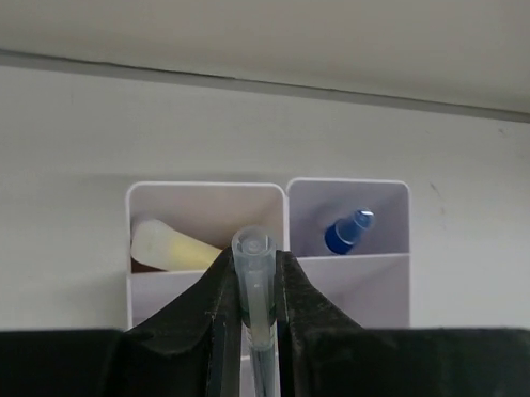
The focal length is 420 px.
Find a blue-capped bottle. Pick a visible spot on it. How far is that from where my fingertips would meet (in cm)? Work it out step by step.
Where the fingertips would meet: at (262, 258), depth ≈ 14.9 cm
Blue-capped bottle: at (345, 233), depth ≈ 28.9 cm
Forward = object depth - fingertip depth = 28.9 - 14.9 = 14.0 cm
Right of the fingertips ≈ 5.2 cm
Down from the fingertips ≈ -0.2 cm
Straight-line distance = √(forward² + right² + down²) = √(14.0² + 5.2² + (-0.2)²) = 14.9 cm
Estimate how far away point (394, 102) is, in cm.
54.5
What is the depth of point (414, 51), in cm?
49.6
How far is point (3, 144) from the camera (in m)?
0.36
